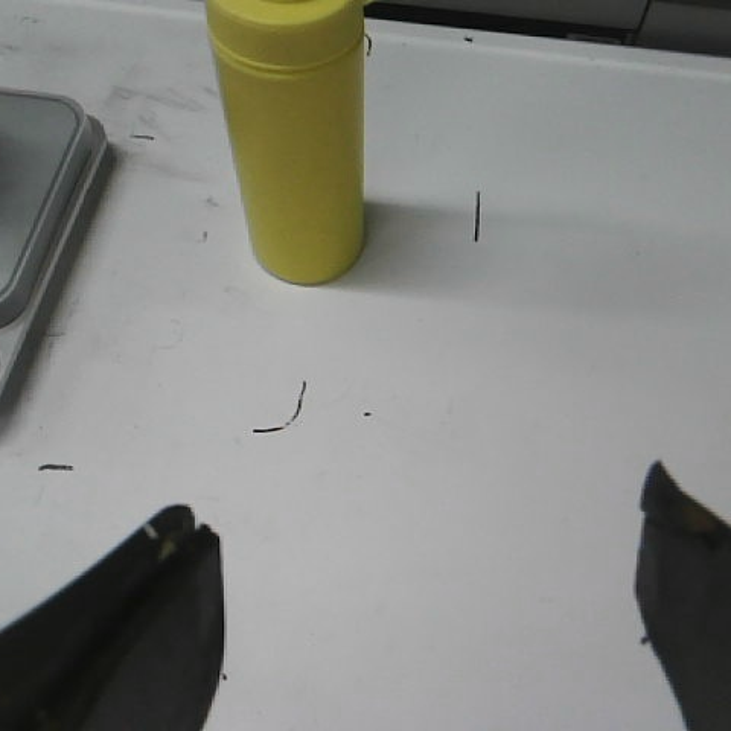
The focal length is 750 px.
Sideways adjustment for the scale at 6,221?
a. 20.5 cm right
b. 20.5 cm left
b
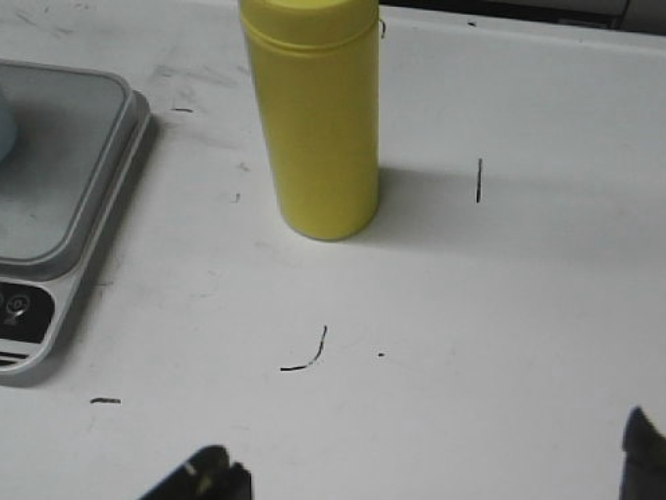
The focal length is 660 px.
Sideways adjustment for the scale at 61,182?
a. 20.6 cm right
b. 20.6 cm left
b
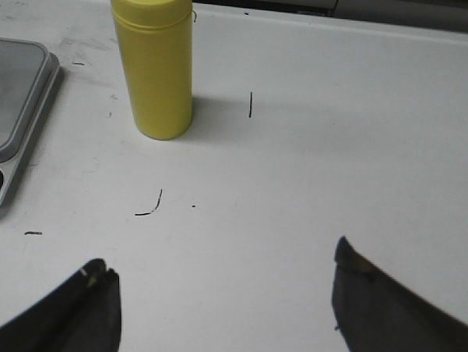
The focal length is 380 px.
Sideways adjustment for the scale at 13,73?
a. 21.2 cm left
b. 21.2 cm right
a
